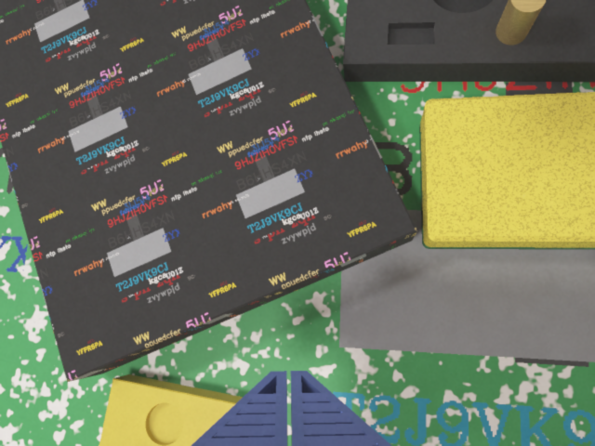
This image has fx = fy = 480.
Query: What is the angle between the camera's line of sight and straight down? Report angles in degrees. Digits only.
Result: 14
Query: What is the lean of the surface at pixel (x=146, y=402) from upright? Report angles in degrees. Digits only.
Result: 90
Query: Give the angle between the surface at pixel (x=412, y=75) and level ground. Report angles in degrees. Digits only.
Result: 90
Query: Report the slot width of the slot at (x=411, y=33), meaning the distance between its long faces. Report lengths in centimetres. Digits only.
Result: 1.2
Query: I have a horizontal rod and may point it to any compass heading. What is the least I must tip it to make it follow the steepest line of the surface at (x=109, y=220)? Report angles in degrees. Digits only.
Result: 0
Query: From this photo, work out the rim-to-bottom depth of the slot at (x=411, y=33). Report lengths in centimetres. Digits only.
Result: 0.5
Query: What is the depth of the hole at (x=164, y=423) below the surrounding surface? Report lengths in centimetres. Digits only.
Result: 0.4
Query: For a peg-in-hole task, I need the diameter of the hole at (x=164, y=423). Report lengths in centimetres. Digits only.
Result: 1.9
